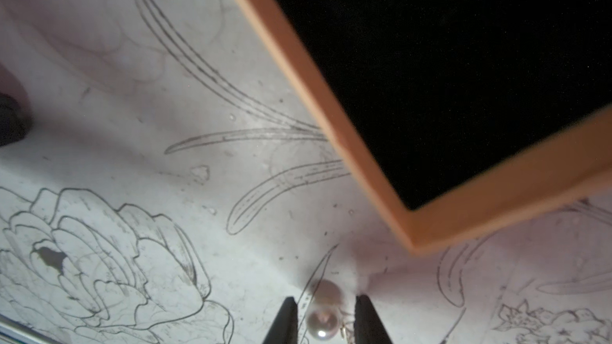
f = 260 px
1. Find the gripper displacement, left-right and up-down in the camera view, that aligns it with the pearl earring at (x=322, y=324).
Left by 0.2 centimeters and down by 1.2 centimeters.
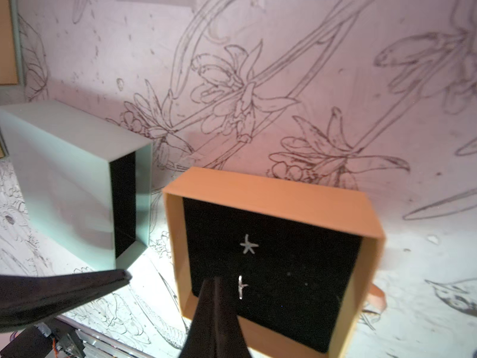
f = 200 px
2. Find the gripper displacement, left-right and up-down in the camera view, that aligns it with the tan drawer at (x=267, y=188).
Right by 2.4 centimeters and up by 4.0 centimeters.
